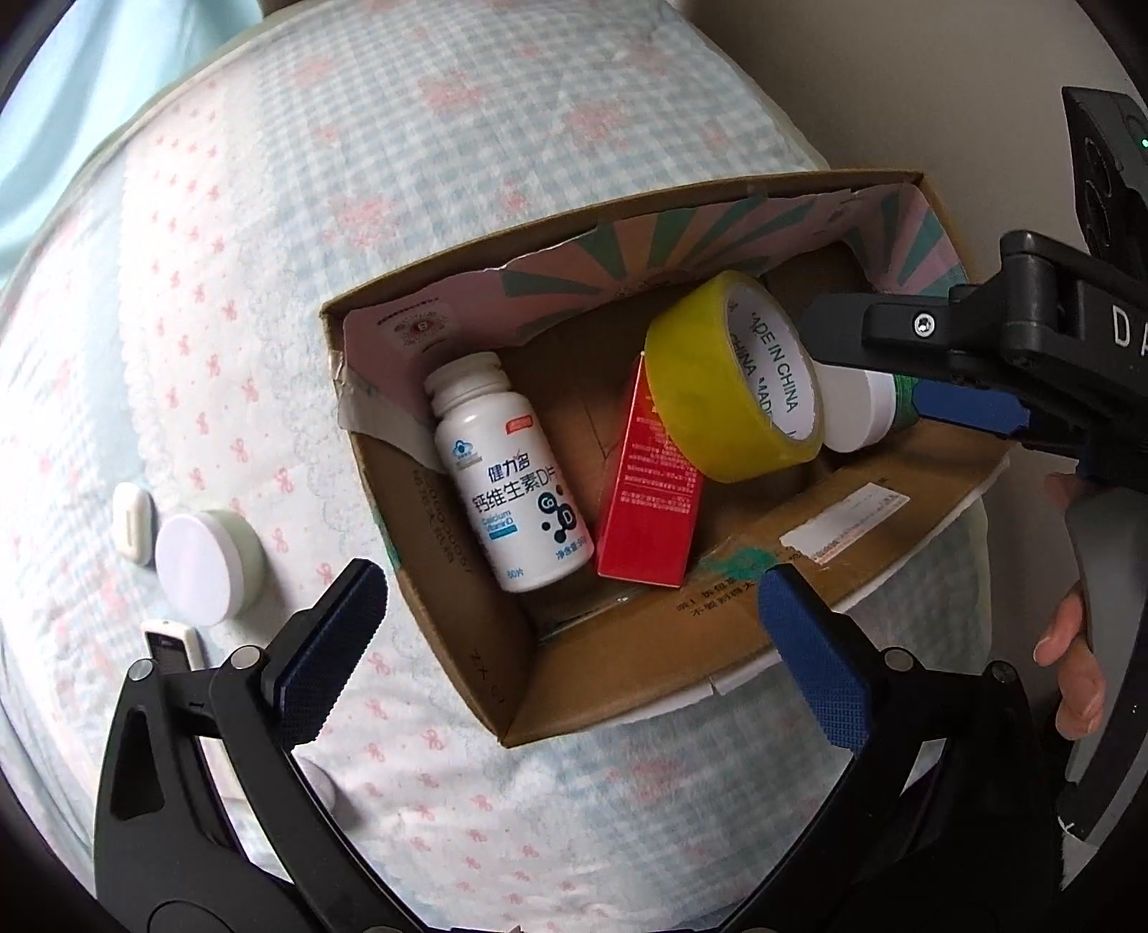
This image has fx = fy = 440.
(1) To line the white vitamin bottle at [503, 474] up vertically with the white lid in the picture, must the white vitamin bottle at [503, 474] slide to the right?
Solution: Yes
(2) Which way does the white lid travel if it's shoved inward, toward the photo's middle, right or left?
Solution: Left
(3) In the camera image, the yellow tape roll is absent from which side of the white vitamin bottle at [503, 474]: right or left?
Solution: Left
